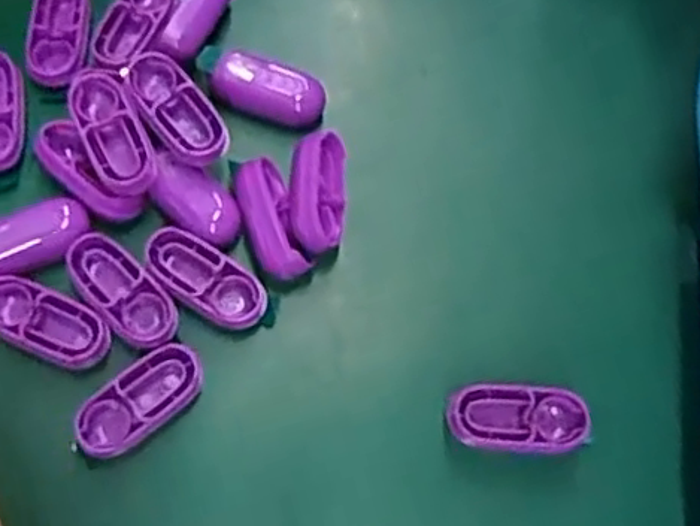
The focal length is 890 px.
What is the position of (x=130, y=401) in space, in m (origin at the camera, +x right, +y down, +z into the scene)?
(-0.053, 0.034, 0.214)

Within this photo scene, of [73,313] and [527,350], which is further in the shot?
[527,350]

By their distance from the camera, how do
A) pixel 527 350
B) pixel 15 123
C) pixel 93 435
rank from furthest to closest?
pixel 527 350, pixel 15 123, pixel 93 435

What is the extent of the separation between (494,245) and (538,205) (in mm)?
20

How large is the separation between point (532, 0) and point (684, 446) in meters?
0.147

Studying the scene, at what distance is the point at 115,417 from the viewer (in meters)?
0.213

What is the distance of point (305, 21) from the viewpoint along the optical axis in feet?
0.994

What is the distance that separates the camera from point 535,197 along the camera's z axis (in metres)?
0.290

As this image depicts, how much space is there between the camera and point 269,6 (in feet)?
0.984

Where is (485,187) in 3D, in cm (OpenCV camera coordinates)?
(4.5, -2.5, 30.0)

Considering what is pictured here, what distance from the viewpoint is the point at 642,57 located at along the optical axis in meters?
0.278

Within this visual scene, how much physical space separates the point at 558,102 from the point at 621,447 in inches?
4.27

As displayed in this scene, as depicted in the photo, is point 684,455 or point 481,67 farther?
point 481,67

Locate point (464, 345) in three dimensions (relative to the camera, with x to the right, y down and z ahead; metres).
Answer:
(0.038, 0.028, 0.302)

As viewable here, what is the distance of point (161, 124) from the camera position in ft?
0.754

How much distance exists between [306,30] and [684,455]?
177 mm

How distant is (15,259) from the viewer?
0.224 metres

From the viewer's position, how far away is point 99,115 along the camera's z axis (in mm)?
235

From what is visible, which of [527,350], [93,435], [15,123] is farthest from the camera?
[527,350]

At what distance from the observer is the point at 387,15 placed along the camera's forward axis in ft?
0.992

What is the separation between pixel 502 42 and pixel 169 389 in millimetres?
162

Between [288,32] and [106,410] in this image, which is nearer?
[106,410]

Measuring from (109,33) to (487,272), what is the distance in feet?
0.463
